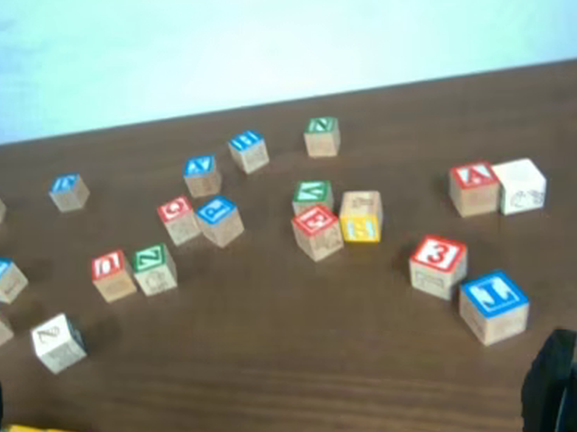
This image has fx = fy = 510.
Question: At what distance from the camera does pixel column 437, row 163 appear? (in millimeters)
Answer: 496 millimeters

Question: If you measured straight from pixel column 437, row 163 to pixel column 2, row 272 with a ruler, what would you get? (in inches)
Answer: 17.1 inches

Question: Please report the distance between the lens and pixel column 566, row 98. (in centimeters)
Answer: 52.9 centimeters

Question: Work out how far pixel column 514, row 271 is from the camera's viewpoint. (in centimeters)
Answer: 39.0 centimeters

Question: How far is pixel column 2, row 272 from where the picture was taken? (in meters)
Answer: 0.466 meters

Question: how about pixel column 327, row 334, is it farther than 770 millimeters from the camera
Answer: No

